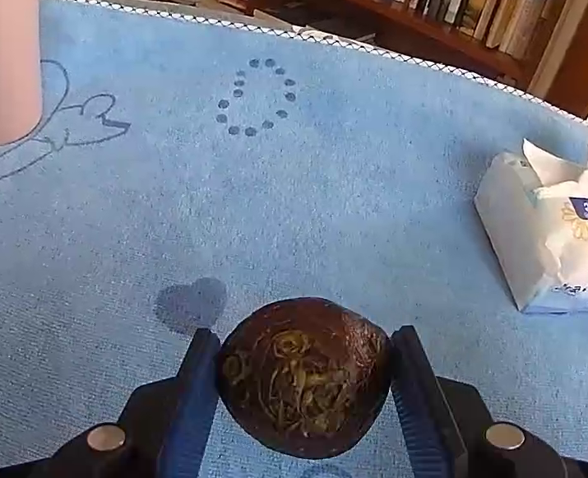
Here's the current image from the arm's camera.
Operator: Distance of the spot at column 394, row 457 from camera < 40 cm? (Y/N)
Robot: Y
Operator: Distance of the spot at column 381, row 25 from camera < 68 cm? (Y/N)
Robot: N
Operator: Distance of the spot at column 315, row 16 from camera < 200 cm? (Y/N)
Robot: Y
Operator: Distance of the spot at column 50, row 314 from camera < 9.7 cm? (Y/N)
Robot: N
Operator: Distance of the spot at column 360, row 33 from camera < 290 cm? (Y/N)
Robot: Y
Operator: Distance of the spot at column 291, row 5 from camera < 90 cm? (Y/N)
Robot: N
